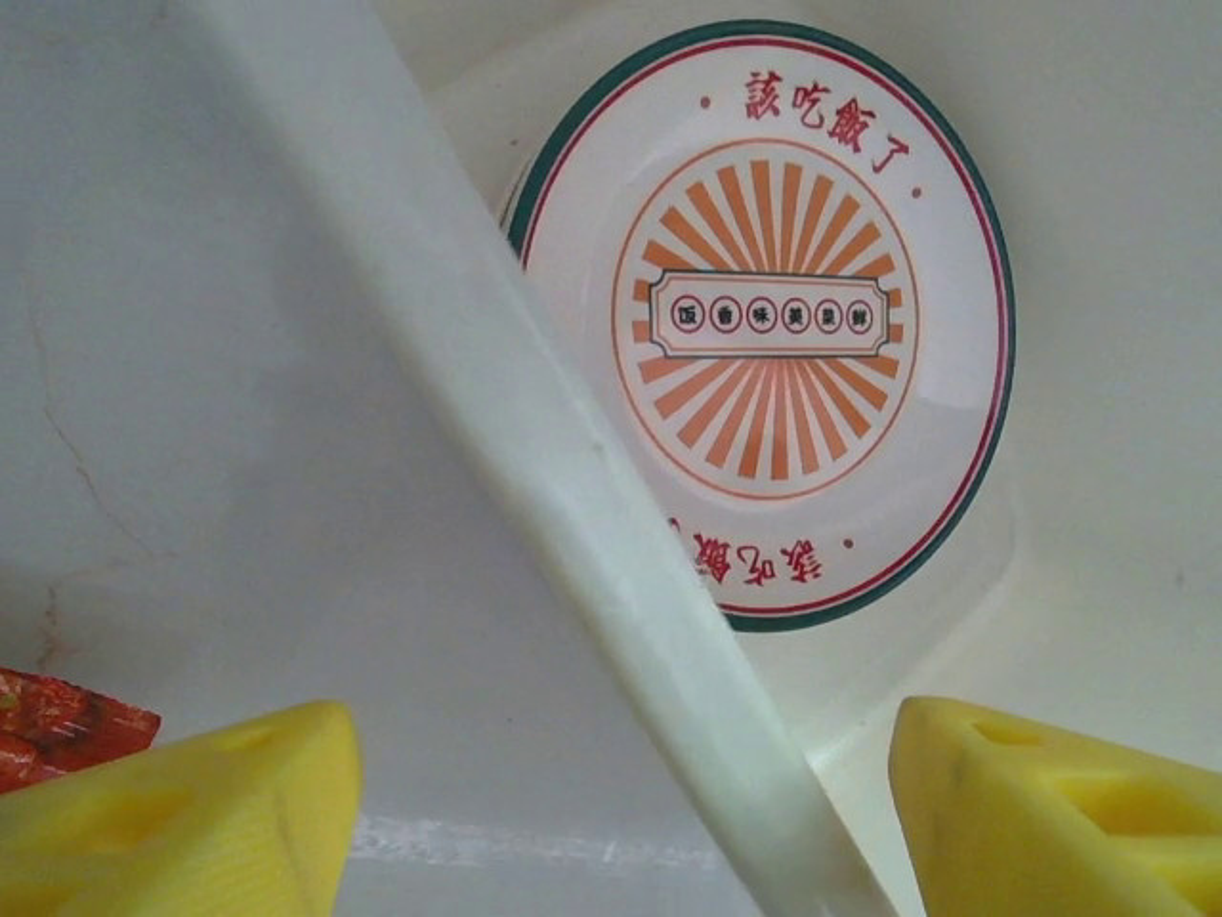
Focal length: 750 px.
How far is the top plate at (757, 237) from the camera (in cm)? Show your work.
Actual size ≈ 18.0 cm
Edges: (651, 45), (938, 544)
Size in pixels = sqrt((938 - 651)^2 + (544 - 45)^2) = 576 px
Distance from the camera = focal length * actual size / size in pixels = 750 * 18.0 / 576 = 23.4 cm
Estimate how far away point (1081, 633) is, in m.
0.30
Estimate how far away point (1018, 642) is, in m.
0.32
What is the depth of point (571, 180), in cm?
20.7
